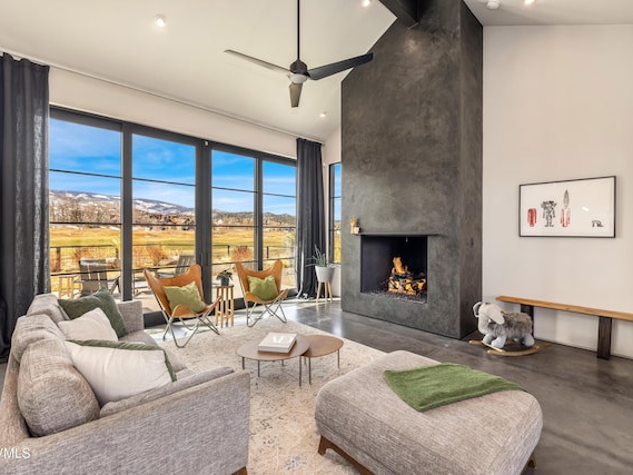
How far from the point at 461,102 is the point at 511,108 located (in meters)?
0.74

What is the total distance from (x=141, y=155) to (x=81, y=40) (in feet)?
4.69

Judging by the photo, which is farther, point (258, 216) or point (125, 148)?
point (258, 216)

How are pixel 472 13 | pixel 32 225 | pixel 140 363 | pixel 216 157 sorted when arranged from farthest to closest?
pixel 216 157
pixel 472 13
pixel 32 225
pixel 140 363

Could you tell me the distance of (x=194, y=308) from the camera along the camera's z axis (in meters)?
3.73

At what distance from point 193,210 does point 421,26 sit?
4131 mm

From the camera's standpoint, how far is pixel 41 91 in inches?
135

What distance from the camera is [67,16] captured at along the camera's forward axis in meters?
3.10

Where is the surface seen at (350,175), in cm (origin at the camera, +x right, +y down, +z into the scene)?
(55, -101, 512)

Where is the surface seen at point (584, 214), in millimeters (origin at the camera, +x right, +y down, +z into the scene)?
(2950, -258, 3588)

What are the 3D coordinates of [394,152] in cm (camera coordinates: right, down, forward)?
(110, -120, 451)

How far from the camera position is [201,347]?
360 cm

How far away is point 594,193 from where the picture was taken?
352 centimetres

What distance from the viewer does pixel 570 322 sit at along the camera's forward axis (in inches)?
147

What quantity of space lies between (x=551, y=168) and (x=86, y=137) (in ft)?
18.8

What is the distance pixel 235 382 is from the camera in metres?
1.51

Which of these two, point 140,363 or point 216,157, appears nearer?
point 140,363

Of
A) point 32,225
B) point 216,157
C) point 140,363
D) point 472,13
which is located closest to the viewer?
point 140,363

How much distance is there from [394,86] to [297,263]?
11.4 ft

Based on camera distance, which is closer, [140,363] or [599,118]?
[140,363]

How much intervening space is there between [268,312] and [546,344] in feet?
11.8

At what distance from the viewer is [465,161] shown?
3.96m

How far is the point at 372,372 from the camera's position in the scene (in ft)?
6.87
